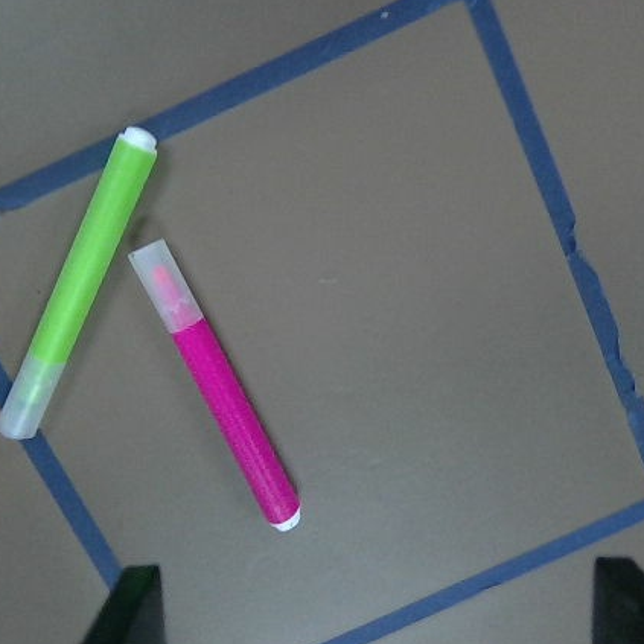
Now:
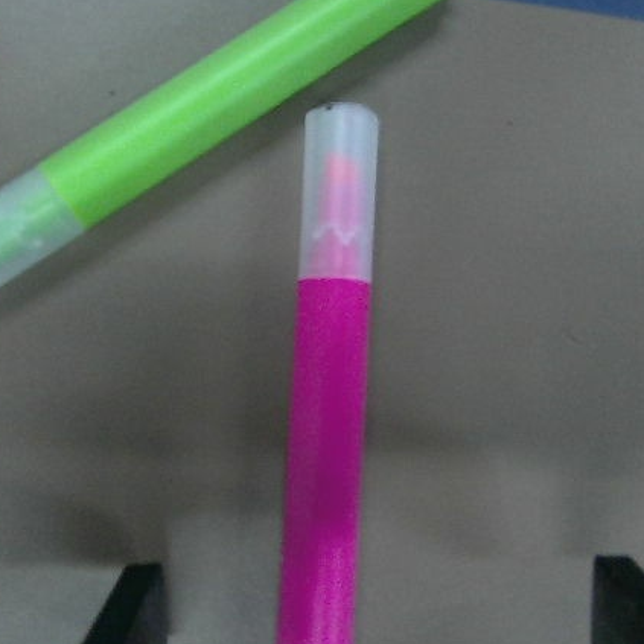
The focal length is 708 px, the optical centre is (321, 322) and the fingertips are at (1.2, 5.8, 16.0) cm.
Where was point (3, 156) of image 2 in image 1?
[12, 347]
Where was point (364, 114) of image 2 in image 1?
[154, 244]
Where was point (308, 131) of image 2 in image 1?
[133, 265]
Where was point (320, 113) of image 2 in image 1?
[133, 254]
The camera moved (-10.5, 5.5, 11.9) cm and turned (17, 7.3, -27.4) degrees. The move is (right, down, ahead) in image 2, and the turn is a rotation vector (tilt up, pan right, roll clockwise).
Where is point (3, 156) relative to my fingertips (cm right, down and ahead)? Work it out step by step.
In image 1: (12, 347)
Lens distortion: small
With the camera's turn undone = (12, 347) rotated by (-17, -7.3, 27.4) degrees = (-134, 380)
Parallax in y = 380 − 156 = 224 px
Pixels from centre = 380 − 322 = 58 px
Depth = (focal length × move down − pixels from centre × move ahead) ÷ parallax = (708 × 5.5 − 58 × 11.9) ÷ 224 = (3894 − 690.2) ÷ 224 = 3203.8 ÷ 224 = 14.3 cm
Right of the camera = (x − centre x) × depth ÷ focal length = (3 − 321) × 14.3 ÷ 708 = -6.4 cm
Down from the camera = (y − centre y) × depth ÷ focal length = (156 − 322) × 14.3 ÷ 708 = -3.4 cm
Offset = (right, down, depth) − fingertips = (-6.4, -3.4, 14.3) − (1.2, 5.8, 16.0) = (-7.6, -9.2, -1.7) cm
Is that point where the fingertips would close? no
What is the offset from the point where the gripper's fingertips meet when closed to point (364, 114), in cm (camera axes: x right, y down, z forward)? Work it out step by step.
In image 1: (154, 244)
Lens distortion: small
With the camera's turn undone = (154, 244) rotated by (-17, -7.3, 27.4) degrees = (66, 356)
Parallax in x = 66 − 364 = -298 px
Pixels from centre = 66 − 321 = -255 px
Depth = (focal length × move right − pixels from centre × move ahead) ÷ parallax = (708 × (-10.5) − (-255) × 11.9) ÷ (-298) = (-7434 − (-3034.5)) ÷ (-298) = -4399.5 ÷ (-298) = 14.8 cm
Right of the camera = (x − centre x) × depth ÷ focal length = (364 − 321) × 14.8 ÷ 708 = 0.9 cm
Down from the camera = (y − centre y) × depth ÷ focal length = (114 − 322) × 14.8 ÷ 708 = -4.3 cm
Offset = (right, down, depth) − fingertips = (0.9, -4.3, 14.8) − (1.2, 5.8, 16.0) = (-0.3, -10.1, -1.2) cm
Is that point where the fingertips would close? no
